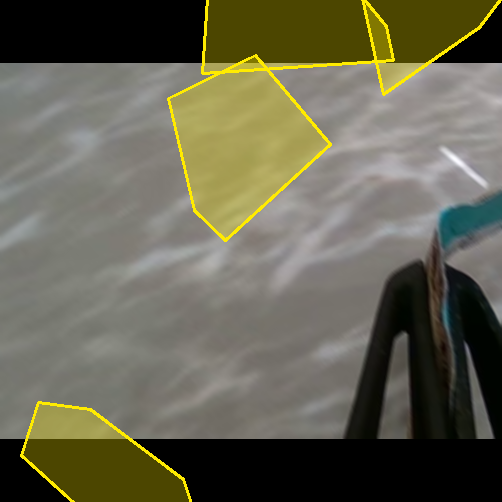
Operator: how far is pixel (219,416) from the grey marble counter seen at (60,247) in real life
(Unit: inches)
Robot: 3.3
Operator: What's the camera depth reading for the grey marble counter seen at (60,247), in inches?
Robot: 8.7
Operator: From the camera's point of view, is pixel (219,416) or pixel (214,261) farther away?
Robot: pixel (214,261)
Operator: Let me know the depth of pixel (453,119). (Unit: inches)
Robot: 7.9
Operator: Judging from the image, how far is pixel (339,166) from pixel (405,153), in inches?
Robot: 0.9
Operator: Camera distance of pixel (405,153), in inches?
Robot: 7.9
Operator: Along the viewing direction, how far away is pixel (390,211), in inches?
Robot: 7.5
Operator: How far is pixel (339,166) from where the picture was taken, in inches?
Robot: 8.1
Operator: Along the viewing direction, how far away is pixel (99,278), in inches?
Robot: 8.2
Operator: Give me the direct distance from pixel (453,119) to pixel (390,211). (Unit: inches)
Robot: 1.6
